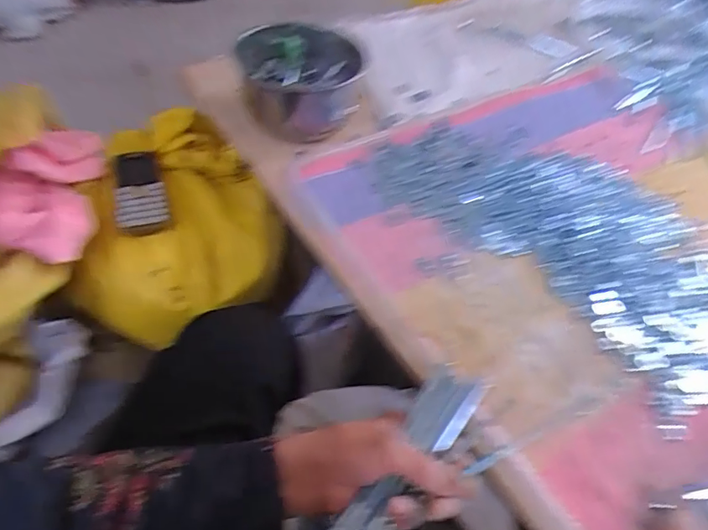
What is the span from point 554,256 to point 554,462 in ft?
0.76

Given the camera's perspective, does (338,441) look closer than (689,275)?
Yes

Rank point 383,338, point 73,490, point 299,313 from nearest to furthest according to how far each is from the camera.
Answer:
point 73,490 → point 383,338 → point 299,313

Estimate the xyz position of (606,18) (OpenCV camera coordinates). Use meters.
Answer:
(0.526, -0.512, 1.011)

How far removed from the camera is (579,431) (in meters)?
0.42

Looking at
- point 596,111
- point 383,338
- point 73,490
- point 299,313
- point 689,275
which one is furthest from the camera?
point 596,111

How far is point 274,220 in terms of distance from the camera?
64.5 centimetres

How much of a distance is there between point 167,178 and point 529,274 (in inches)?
18.12

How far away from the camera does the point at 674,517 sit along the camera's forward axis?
1.072ft

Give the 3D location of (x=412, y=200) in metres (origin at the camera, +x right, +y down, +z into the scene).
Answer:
(0.069, -0.077, 0.575)

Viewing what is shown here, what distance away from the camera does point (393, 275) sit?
50.6 centimetres

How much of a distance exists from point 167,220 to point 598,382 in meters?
0.50

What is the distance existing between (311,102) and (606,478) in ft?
1.60

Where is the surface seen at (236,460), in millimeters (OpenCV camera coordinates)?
(-88, 148, 366)

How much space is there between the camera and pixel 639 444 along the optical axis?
0.43 meters

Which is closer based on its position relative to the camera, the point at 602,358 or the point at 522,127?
the point at 602,358

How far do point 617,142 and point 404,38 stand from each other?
1.352ft

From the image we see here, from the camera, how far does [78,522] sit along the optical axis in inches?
13.34

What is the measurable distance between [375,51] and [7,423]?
2.621 ft

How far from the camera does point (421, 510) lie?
34.6 cm

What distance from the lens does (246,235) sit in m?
0.62

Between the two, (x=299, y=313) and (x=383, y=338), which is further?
(x=299, y=313)

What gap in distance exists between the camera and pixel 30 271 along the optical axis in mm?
498
